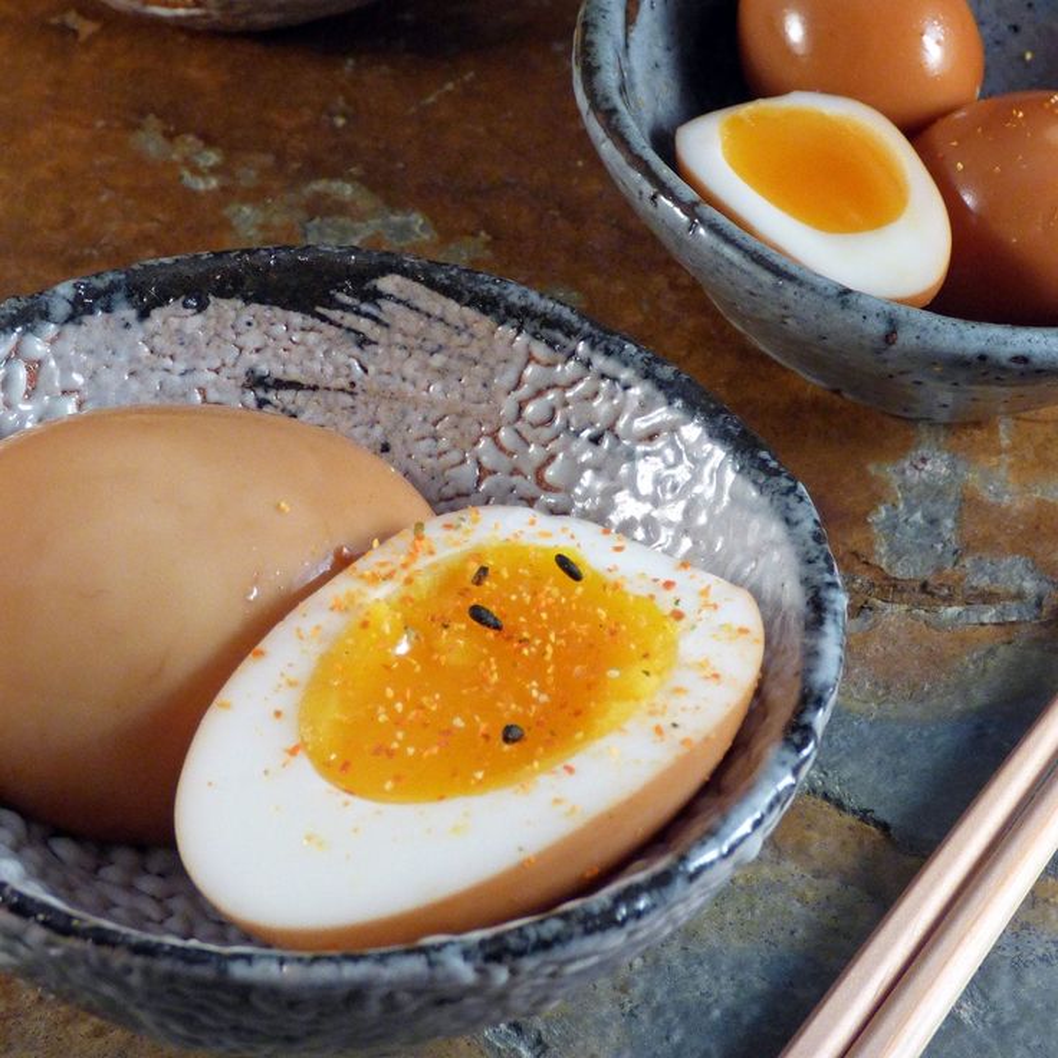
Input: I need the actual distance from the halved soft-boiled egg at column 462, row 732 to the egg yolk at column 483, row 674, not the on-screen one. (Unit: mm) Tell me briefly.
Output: It comes to 7 mm.
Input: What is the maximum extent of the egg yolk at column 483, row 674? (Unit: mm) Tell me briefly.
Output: close to 35 mm
